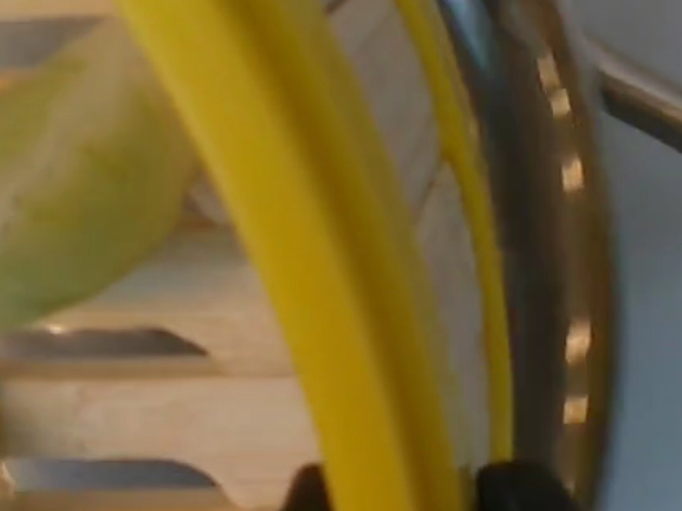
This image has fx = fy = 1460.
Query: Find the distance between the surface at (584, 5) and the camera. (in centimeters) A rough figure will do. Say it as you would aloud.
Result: Twenty-nine centimetres
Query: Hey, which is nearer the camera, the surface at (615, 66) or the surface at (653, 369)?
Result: The surface at (615, 66)
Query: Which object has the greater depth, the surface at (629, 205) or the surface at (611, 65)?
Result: The surface at (629, 205)
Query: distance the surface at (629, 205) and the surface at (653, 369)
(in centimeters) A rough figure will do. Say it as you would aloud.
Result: Three centimetres
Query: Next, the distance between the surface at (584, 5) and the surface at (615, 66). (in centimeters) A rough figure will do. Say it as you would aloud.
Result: Seven centimetres
